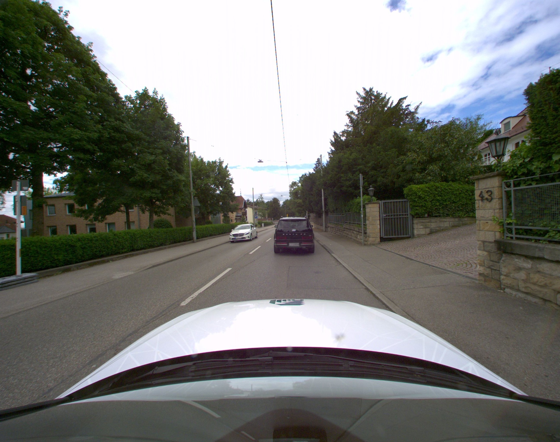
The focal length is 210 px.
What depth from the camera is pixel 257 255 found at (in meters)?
9.13

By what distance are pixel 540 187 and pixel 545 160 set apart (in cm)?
45

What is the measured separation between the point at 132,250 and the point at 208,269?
26.1 ft

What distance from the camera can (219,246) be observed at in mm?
14749

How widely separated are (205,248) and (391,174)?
11.8m

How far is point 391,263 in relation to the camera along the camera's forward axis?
6421mm

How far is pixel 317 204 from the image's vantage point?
26027mm

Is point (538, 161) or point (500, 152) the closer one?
point (538, 161)

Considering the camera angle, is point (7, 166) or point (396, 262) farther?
point (7, 166)

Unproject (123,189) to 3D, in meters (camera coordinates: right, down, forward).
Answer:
(-10.67, -2.00, 13.94)

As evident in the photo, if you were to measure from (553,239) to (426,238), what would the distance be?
270 inches

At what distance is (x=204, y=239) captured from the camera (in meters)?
20.2

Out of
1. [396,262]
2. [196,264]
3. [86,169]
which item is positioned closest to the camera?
[396,262]

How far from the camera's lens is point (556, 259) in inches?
111

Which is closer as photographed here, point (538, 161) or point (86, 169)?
point (538, 161)

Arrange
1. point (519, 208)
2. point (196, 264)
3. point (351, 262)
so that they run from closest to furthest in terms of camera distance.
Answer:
point (519, 208) < point (351, 262) < point (196, 264)

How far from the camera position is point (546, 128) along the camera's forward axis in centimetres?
294

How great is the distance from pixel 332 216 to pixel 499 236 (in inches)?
643

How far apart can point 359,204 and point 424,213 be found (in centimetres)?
302

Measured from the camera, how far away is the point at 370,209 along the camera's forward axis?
1021 centimetres

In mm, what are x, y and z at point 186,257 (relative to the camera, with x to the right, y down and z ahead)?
(-4856, 1847, 10432)

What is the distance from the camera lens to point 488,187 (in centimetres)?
391

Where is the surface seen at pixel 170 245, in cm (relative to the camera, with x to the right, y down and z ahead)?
(-796, 181, 1472)
